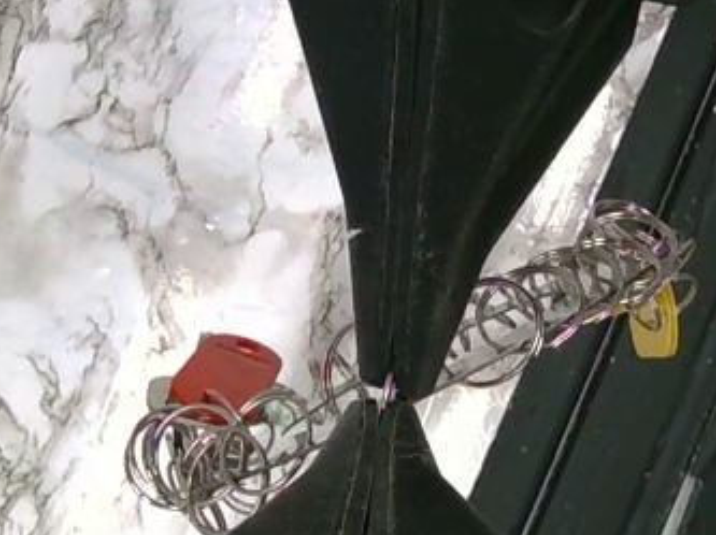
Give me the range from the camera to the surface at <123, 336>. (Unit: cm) 40.0 cm
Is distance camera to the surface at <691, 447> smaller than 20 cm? no
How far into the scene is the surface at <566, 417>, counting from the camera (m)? 0.414 m
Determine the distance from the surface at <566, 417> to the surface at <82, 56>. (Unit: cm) 28.8 cm
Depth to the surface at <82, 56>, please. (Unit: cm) 40.1 cm
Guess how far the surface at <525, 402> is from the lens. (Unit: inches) 16.2 in
